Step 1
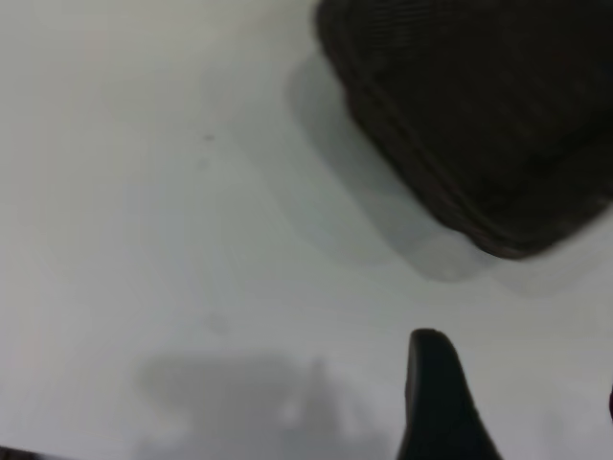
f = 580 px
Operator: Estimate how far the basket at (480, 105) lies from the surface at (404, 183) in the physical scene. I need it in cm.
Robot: Roughly 8.6 centimetres.
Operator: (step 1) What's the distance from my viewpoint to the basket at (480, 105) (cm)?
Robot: Roughly 44.7 centimetres.
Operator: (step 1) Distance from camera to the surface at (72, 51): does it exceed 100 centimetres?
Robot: No.
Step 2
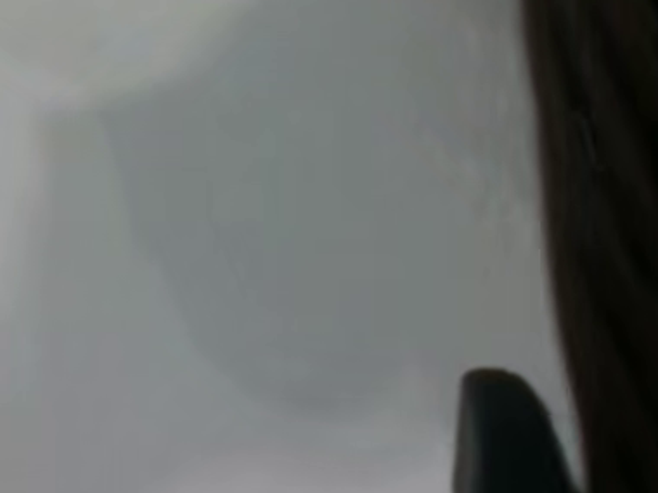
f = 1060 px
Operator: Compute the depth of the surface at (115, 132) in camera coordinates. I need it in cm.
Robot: Roughly 18.6 centimetres.
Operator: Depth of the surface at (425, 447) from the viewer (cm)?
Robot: Roughly 21.2 centimetres.
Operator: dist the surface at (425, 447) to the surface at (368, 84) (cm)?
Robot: Roughly 7.4 centimetres.
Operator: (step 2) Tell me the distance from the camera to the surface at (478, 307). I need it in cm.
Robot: Roughly 20.1 centimetres.
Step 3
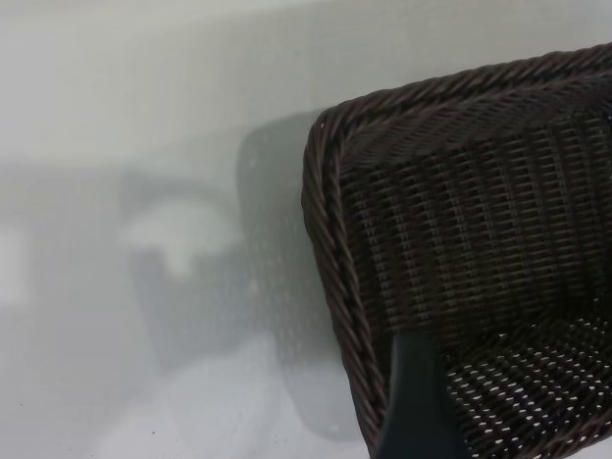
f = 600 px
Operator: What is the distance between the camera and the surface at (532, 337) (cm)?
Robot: Roughly 38.8 centimetres.
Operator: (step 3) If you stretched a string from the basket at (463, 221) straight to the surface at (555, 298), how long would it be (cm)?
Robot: Roughly 8.8 centimetres.
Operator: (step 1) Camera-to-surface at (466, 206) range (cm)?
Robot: Roughly 33.6 centimetres.
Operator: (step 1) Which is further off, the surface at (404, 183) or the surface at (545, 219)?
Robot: The surface at (404, 183).
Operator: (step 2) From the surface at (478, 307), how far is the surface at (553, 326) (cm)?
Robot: Roughly 1.5 centimetres.
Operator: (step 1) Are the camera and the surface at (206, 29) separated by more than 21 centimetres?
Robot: Yes.
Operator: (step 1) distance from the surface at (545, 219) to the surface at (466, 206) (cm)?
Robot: Roughly 4.5 centimetres.
